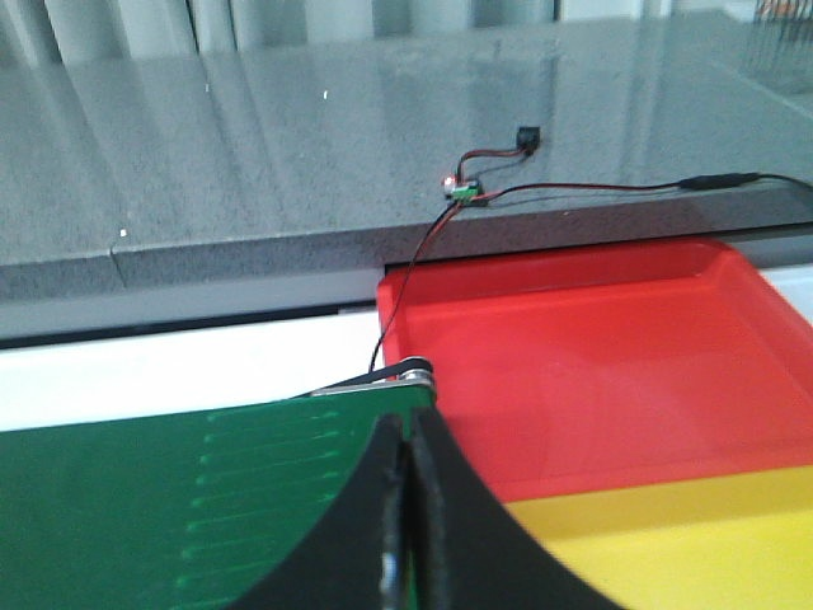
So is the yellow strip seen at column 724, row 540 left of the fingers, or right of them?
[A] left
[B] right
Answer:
[B] right
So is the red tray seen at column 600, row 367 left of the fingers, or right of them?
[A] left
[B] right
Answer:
[B] right
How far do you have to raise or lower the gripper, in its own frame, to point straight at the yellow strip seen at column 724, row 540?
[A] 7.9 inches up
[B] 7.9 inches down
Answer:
[B] 7.9 inches down
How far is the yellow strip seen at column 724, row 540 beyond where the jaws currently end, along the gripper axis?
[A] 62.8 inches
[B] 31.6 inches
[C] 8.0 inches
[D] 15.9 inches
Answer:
[C] 8.0 inches
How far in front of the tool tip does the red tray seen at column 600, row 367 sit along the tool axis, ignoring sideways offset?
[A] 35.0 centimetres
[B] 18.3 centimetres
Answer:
[A] 35.0 centimetres
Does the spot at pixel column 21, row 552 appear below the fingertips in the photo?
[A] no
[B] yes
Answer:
[B] yes
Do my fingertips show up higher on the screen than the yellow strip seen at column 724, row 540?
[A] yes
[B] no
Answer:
[A] yes
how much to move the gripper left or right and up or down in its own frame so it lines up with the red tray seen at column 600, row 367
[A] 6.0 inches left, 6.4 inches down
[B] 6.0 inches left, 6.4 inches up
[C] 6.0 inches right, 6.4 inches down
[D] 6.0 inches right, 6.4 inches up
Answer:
[C] 6.0 inches right, 6.4 inches down
